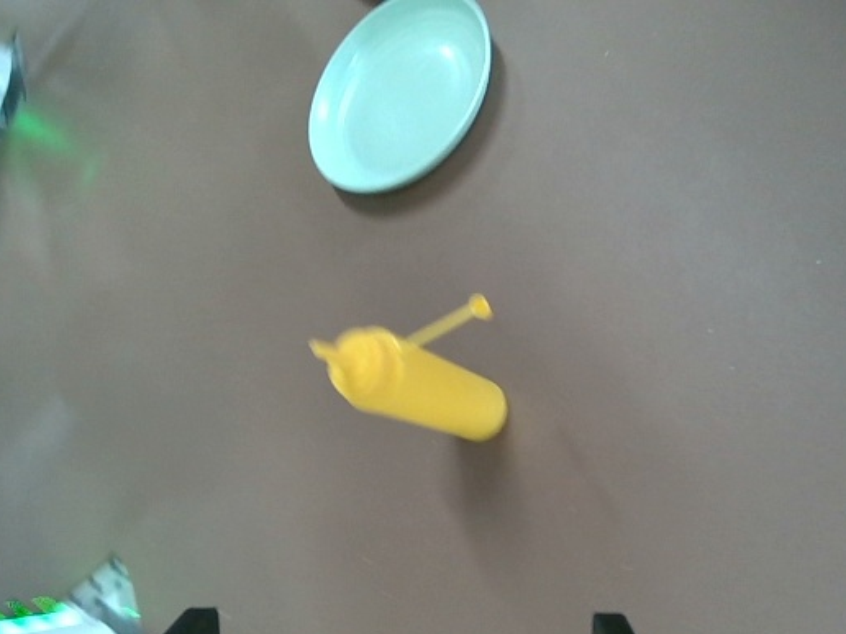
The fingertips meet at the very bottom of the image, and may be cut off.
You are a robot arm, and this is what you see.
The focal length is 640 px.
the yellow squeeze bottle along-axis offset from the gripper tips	19.2 cm.
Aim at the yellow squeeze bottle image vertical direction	Up.
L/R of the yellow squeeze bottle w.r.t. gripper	Left.
